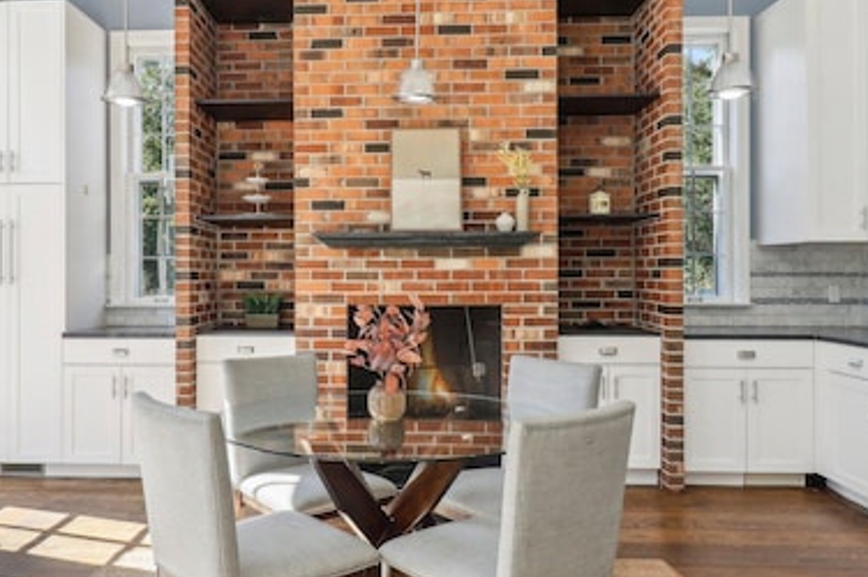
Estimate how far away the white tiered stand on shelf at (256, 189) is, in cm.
495.7
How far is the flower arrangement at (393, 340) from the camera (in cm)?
249.6
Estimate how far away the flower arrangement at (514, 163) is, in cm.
433.6
